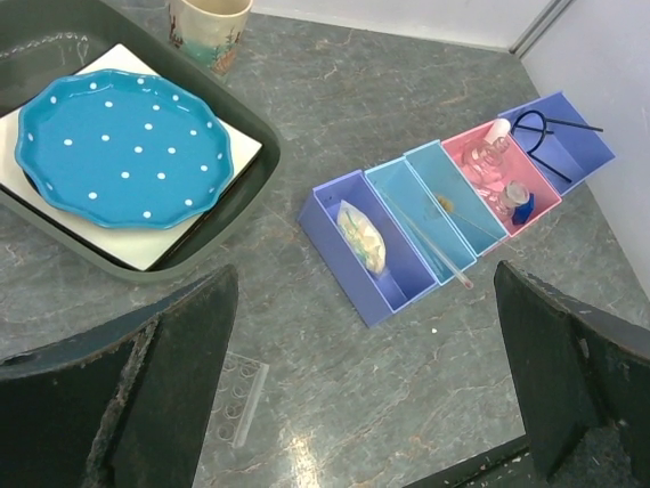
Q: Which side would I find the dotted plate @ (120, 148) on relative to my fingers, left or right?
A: In this image, the dotted plate @ (120, 148) sits on the gripper's left.
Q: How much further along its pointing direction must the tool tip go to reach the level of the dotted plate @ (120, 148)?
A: The approach-axis offset between the TCP and the dotted plate @ (120, 148) is 26.7 centimeters.
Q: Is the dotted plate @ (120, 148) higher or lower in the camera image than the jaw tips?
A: In the camera image, the dotted plate @ (120, 148) appears higher than the jaw tips.
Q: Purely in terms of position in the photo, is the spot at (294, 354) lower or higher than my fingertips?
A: In the photo, the spot at (294, 354) appears lower than the fingertips.
